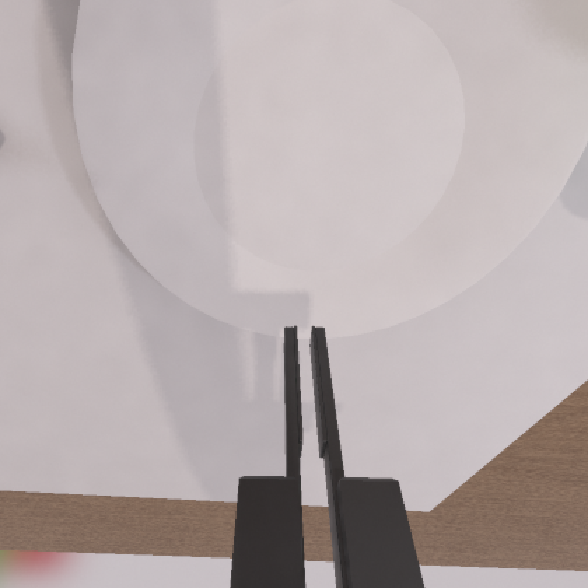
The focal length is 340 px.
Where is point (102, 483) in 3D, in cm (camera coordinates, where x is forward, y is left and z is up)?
(47.0, 27.2, -26.9)

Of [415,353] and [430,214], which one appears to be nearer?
[430,214]

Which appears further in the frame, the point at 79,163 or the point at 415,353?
the point at 415,353

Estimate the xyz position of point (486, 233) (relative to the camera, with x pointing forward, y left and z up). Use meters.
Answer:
(0.217, -0.116, 0.037)

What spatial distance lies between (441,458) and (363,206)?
380mm

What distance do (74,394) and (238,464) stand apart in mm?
221

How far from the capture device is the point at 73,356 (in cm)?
29.3

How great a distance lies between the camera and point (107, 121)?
0.528 feet

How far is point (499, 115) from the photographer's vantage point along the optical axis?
7.05 inches

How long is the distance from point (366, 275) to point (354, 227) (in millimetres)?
38

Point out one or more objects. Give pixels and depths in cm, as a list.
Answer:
- plate (338, 95): 17.2 cm

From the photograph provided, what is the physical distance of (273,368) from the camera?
0.317m

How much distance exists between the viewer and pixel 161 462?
0.433 metres

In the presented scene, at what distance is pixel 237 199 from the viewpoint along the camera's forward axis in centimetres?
20.4

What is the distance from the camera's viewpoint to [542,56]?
16.0 cm

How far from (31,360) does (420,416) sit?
389mm

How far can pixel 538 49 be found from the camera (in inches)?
6.24
